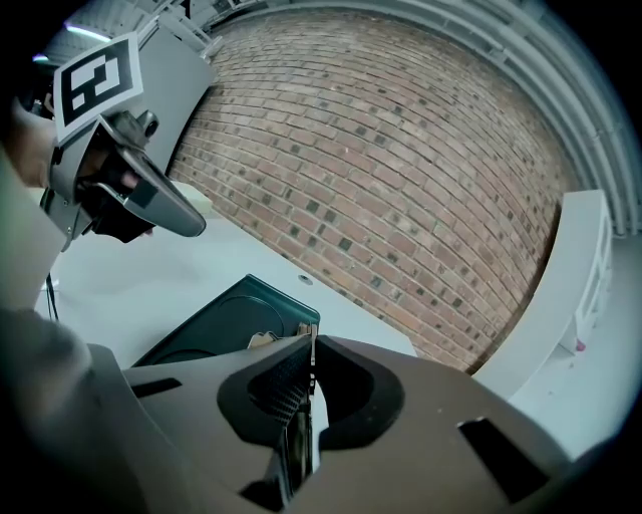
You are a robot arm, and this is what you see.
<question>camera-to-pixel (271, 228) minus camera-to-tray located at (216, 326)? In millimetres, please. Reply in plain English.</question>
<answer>It's 479 mm farther away.</answer>
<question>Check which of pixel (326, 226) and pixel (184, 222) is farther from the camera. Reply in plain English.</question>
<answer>Pixel (326, 226) is farther.</answer>
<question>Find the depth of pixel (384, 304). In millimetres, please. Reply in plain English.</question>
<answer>Pixel (384, 304) sits about 568 mm away.</answer>
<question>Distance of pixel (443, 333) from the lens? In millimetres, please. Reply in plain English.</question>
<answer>Looks like 532 mm.</answer>
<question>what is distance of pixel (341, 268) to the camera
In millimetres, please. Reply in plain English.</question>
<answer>Somewhere near 579 mm.</answer>
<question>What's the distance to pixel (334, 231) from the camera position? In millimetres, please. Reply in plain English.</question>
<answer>Roughly 560 mm.</answer>
